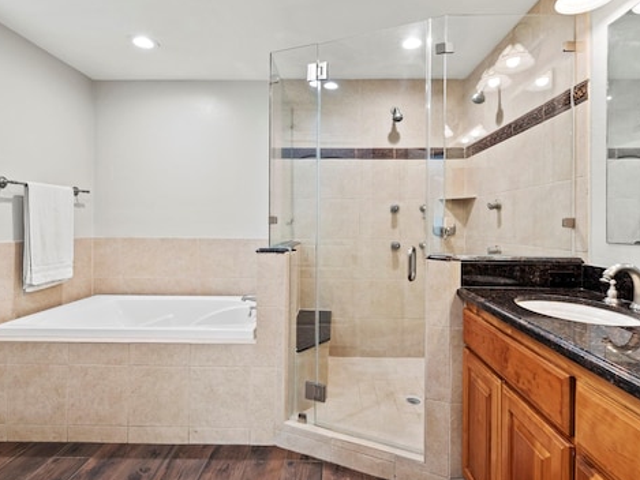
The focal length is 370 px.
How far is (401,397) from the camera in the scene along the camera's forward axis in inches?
85.8

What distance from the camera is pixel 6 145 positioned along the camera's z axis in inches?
93.8

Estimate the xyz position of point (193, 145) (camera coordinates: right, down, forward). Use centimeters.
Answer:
(-111, -84, 324)

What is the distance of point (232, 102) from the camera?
10.5 ft

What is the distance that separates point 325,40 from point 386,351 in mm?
2091

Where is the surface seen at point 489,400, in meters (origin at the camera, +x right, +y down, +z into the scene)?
(0.63, 0.59, 1.38)

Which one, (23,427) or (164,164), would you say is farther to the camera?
(164,164)

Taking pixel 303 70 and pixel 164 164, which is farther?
pixel 164 164

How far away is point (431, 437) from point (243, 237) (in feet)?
7.08

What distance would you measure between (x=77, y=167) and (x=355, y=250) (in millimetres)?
2420

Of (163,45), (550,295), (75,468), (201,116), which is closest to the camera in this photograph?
(550,295)

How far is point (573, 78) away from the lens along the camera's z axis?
1668 mm

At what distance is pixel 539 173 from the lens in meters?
1.89

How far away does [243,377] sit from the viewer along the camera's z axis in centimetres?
212

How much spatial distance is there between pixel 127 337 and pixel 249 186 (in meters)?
1.58

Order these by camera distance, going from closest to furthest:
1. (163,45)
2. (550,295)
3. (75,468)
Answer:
(550,295), (75,468), (163,45)

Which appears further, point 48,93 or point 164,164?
point 164,164

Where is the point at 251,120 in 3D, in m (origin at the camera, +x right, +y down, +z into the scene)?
(-0.59, -1.06, 3.22)

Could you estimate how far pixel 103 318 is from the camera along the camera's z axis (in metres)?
2.88

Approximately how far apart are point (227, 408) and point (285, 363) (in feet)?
1.31

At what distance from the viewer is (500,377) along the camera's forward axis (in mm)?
1299

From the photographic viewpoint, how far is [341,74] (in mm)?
2229

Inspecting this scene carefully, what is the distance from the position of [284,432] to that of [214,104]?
2.62 meters
